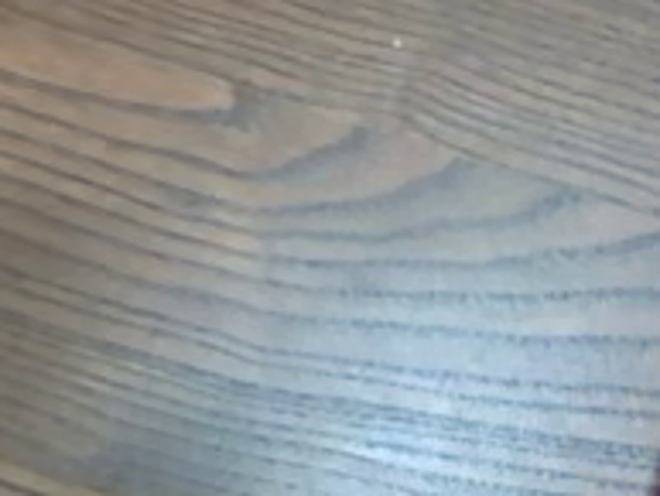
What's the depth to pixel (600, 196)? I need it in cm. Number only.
33.7
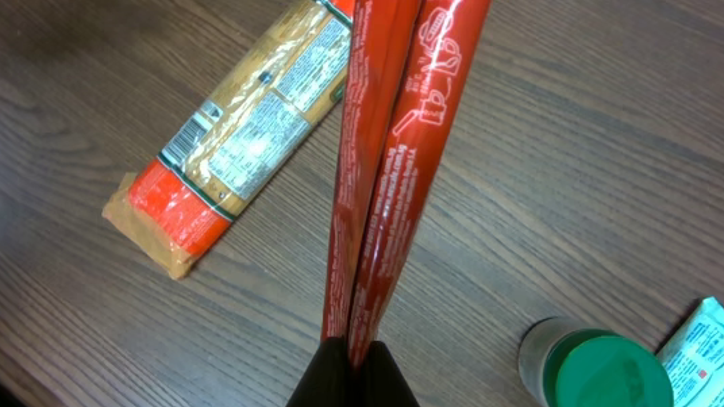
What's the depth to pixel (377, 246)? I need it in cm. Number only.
7.2
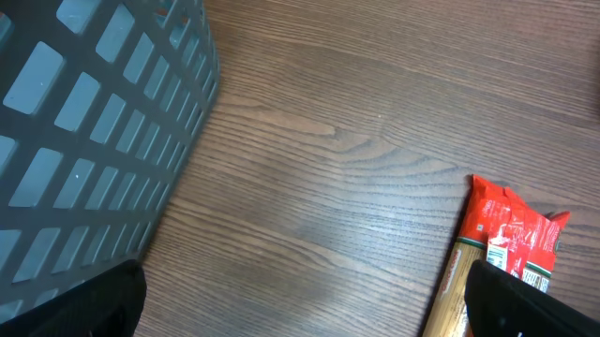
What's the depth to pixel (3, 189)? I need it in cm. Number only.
11.6
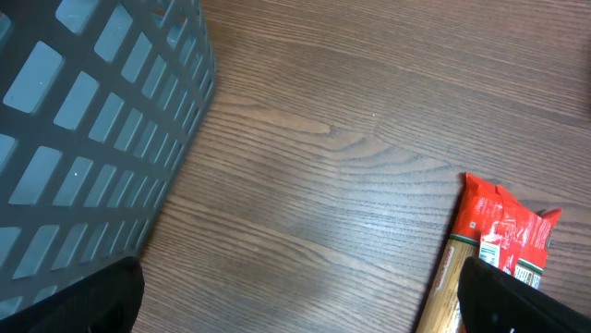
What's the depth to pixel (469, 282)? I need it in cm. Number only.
8.3
